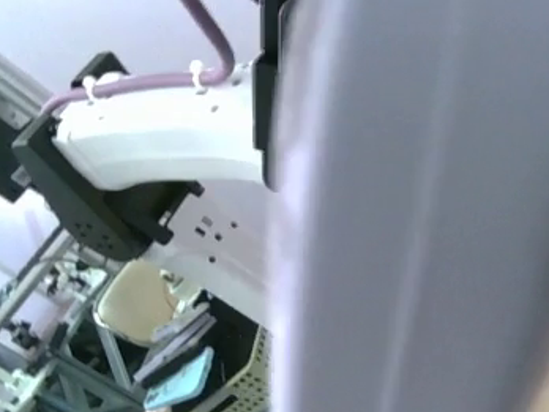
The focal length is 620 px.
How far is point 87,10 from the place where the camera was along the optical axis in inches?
29.99

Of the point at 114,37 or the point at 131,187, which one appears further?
the point at 114,37

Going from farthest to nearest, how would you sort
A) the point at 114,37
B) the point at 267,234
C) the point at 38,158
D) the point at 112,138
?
the point at 114,37, the point at 267,234, the point at 38,158, the point at 112,138

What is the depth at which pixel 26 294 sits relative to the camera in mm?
972

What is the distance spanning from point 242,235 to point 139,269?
1.408m

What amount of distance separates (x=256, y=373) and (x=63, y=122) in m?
0.567

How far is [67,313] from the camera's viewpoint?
3.719 meters

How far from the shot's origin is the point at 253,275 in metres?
0.487

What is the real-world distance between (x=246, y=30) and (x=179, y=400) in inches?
19.94

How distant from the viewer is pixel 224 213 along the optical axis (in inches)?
19.08

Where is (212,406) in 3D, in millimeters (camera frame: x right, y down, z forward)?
(-92, 299, 917)

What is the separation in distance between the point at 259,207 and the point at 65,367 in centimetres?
331.3

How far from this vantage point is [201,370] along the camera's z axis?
2.835 ft

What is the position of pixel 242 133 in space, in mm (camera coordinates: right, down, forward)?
(-16, -36, 325)

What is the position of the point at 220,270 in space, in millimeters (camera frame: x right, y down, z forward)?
(-41, 51, 484)

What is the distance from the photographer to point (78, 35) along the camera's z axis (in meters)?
0.785

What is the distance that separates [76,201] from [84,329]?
3.508 m

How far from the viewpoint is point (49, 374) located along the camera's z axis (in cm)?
344.4

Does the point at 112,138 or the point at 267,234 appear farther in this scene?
the point at 267,234

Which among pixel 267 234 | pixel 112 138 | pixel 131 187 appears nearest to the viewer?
pixel 112 138

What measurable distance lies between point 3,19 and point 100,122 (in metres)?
0.494

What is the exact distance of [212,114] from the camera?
0.334 metres
